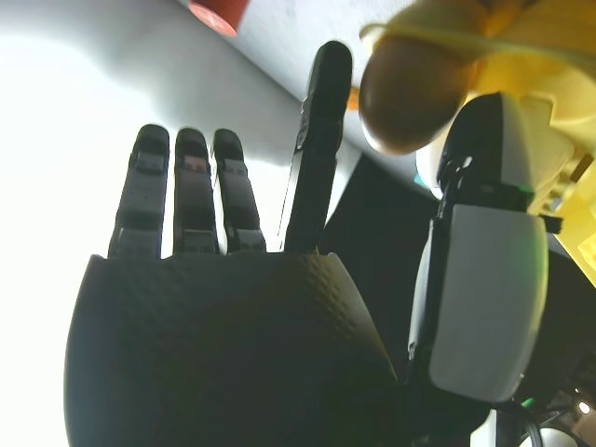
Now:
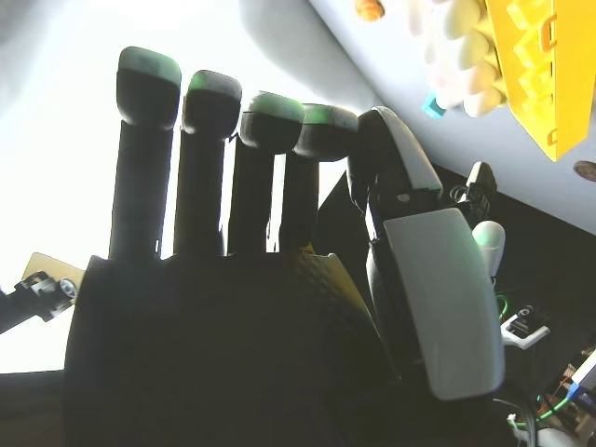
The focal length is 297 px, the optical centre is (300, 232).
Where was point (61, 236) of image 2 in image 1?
out of view
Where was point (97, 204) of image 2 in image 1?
[15, 401]
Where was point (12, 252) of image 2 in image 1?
out of view
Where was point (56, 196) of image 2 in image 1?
out of view
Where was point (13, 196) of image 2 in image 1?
out of view
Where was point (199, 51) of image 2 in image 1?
[108, 175]
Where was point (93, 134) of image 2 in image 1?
out of view
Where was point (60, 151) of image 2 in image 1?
out of view
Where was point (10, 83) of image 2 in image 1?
out of view
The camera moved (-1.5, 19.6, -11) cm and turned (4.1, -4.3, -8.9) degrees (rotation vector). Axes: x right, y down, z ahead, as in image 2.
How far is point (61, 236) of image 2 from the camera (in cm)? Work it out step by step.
Same point in image 1: out of view, so can't triangulate
Depth by eye ≈ 41.4 cm
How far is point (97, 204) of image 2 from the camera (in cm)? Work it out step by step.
Same point in image 1: (15, 401)
Lens distortion: too large to triangulate
Depth by eye ≈ 41.9 cm
